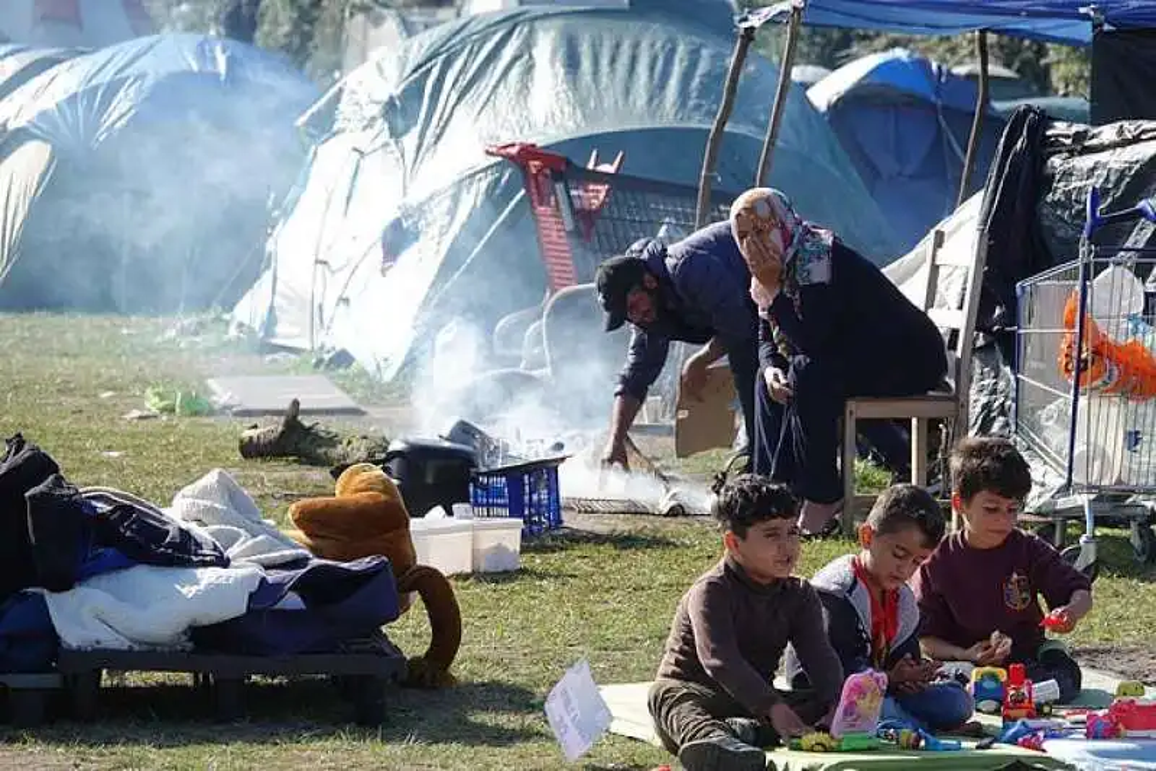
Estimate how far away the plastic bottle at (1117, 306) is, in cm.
1682.3
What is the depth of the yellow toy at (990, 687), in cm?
1155.0
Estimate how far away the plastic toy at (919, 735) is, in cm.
1058.2
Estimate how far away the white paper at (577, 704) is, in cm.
1032.6
